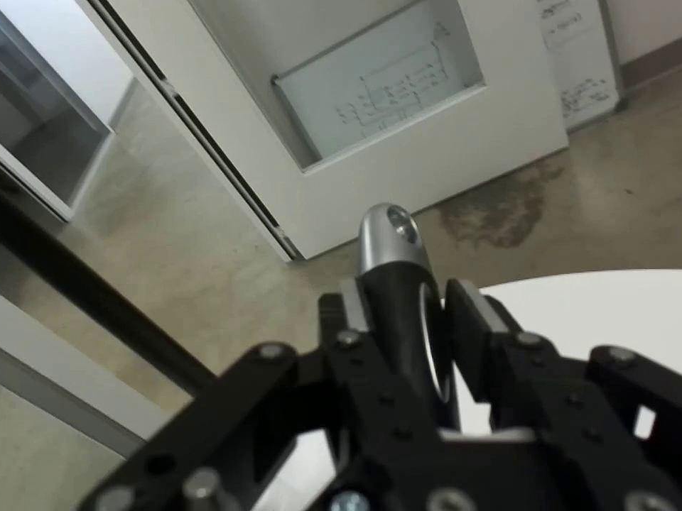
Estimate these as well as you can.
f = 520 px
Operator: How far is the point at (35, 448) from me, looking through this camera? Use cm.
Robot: 188.6 cm
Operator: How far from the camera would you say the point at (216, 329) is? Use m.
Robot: 1.912 m
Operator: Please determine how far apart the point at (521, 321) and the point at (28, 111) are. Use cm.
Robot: 389.7 cm
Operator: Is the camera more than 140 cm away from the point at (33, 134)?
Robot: yes
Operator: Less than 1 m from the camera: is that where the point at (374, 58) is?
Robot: no
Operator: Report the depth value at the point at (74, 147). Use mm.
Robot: 3763 mm
